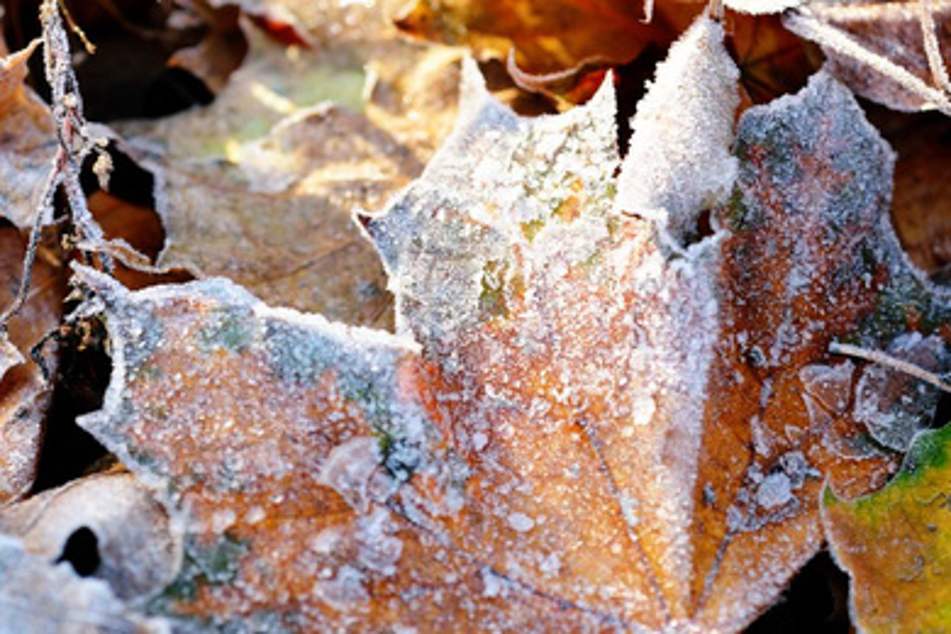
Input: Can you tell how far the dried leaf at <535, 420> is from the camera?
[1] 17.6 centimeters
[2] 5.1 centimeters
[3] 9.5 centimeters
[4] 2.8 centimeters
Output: 1
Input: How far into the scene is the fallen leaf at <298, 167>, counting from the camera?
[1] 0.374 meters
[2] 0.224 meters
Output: 2
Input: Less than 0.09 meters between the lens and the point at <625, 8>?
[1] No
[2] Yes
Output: 1
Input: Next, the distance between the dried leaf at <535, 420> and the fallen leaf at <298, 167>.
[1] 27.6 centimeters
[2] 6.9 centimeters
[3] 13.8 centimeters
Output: 2
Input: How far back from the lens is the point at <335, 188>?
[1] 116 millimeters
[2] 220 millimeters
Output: 2
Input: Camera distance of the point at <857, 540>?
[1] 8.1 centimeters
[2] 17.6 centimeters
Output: 2
